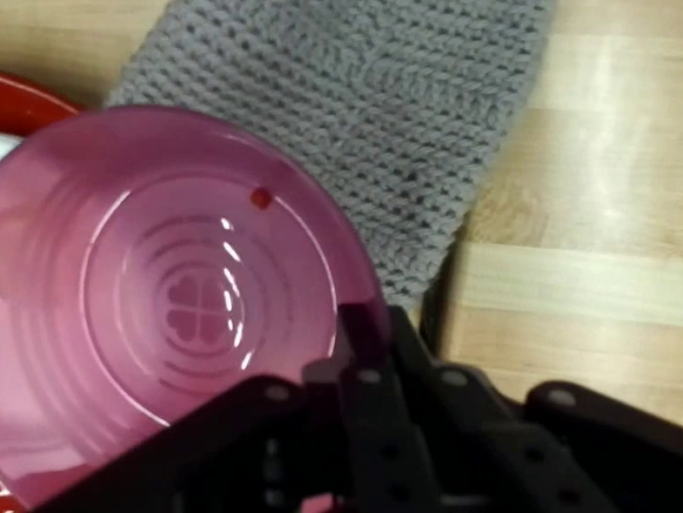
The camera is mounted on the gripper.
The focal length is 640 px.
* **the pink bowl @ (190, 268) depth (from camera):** 8 in.
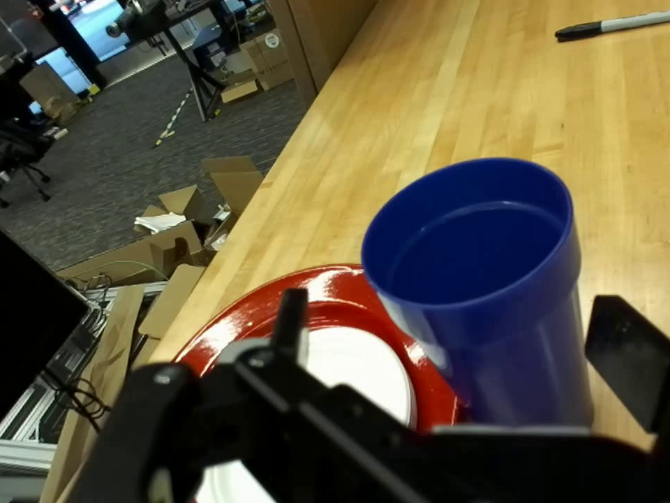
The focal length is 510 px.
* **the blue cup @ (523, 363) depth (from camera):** 8 in.
